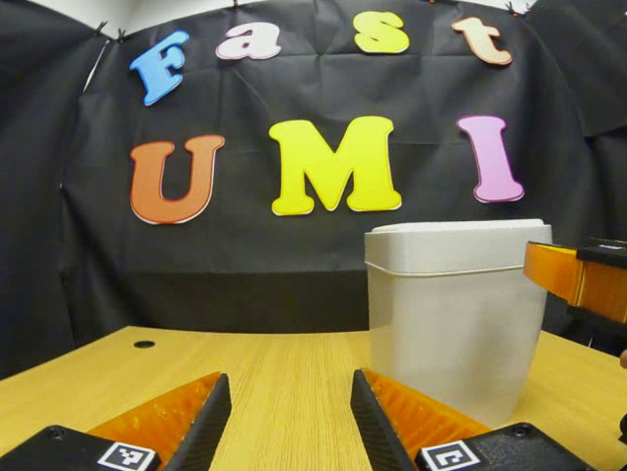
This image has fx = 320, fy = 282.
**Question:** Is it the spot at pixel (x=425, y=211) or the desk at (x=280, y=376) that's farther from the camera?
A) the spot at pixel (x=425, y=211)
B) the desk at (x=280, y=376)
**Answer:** A)

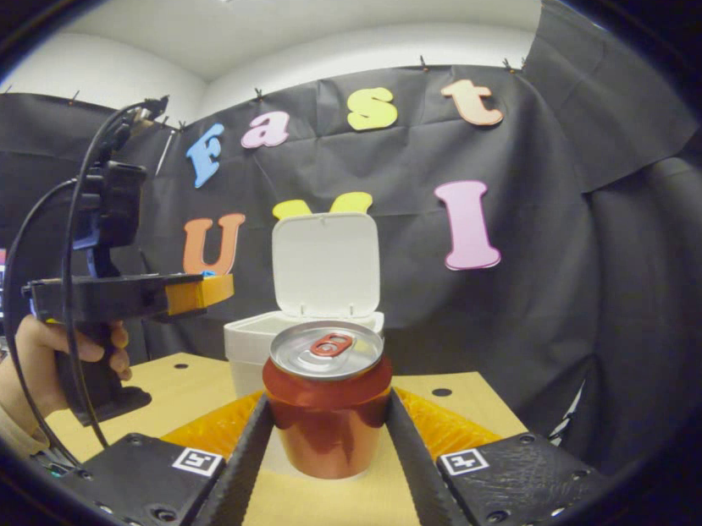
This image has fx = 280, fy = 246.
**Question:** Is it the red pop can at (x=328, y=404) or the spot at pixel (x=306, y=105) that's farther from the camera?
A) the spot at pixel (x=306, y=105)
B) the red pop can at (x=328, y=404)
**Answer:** A)

